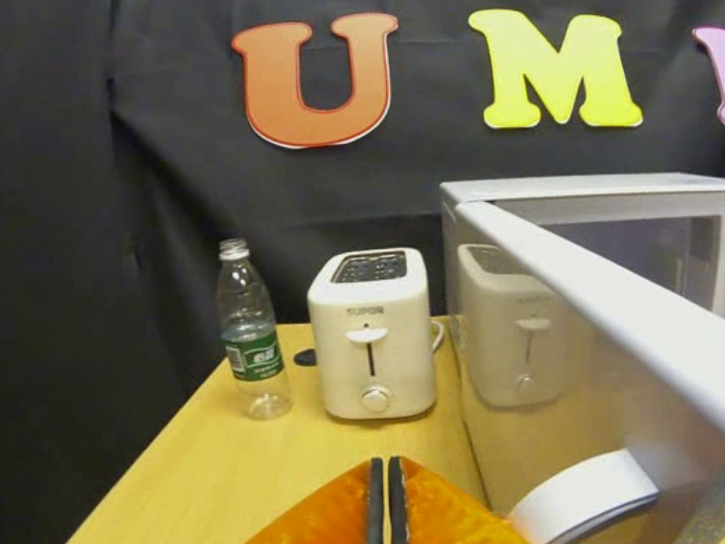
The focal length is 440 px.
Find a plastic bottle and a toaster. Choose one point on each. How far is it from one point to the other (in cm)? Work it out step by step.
Plastic bottle: at (245, 305), depth: about 41.6 cm
Toaster: at (368, 287), depth: about 42.0 cm
Offset across the image: about 12.4 cm
Depth offset = 42.0 - 41.6 = 0.4 cm
Straight-line distance = sqrt(offset across the image^2 + depth offset^2) = sqrt(12.4^2 + 0.4^2) = 12.4 cm
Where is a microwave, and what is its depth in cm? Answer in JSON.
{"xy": [632, 388], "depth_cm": 10.2}
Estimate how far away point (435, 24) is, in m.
0.724
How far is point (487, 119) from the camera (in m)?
0.774
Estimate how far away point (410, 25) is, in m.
0.722
